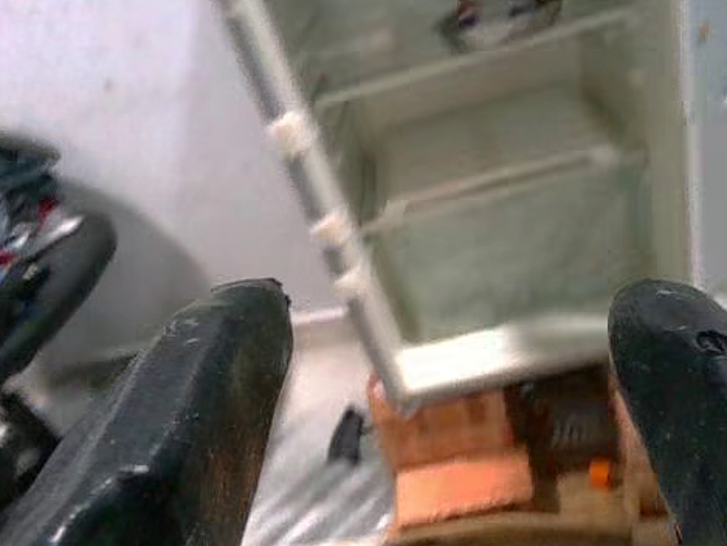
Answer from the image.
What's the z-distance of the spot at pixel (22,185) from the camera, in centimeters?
roughly 113.1 cm
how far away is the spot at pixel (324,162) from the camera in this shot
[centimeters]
roughly 69.4 cm
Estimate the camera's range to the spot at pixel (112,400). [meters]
roughly 0.068 m
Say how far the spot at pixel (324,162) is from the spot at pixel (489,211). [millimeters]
roughly 260 mm
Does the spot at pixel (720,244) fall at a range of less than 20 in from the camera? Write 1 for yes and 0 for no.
0
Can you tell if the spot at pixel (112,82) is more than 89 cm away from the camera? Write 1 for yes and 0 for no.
1
